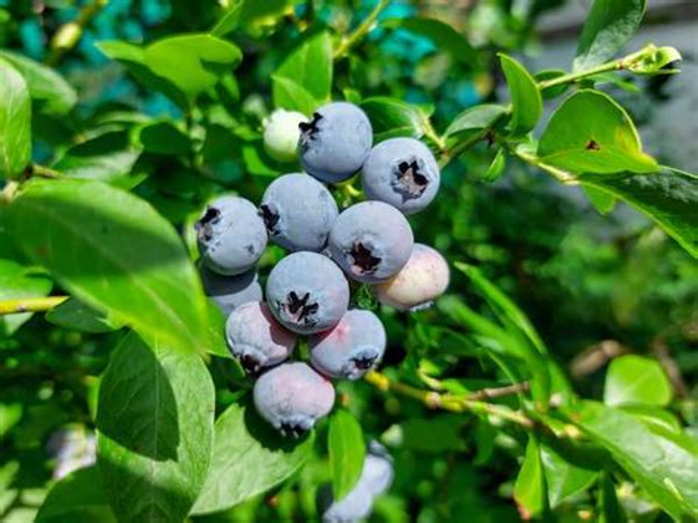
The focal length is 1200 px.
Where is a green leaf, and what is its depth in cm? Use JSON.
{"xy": [112, 257], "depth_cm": 17.4}
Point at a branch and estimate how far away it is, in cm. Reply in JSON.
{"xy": [449, 401], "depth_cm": 27.6}
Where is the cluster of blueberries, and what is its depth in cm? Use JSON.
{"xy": [320, 261], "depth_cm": 22.7}
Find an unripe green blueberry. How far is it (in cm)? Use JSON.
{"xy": [416, 280], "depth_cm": 23.6}
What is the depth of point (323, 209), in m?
0.229
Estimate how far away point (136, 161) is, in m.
0.293
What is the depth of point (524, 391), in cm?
28.6
